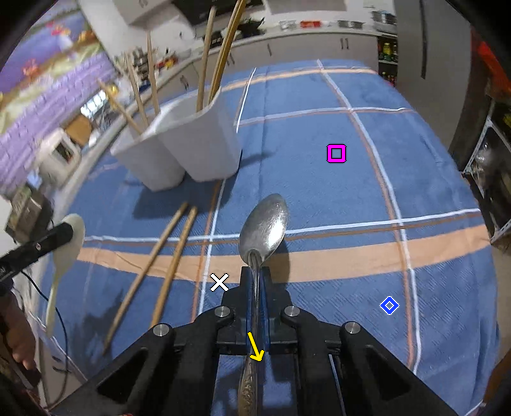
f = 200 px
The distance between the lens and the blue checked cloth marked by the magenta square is 0.207 m.
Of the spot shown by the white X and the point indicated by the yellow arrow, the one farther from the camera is the spot shown by the white X.
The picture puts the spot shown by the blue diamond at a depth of 0.116 m.
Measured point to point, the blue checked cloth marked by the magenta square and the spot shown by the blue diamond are 0.172 m apart.
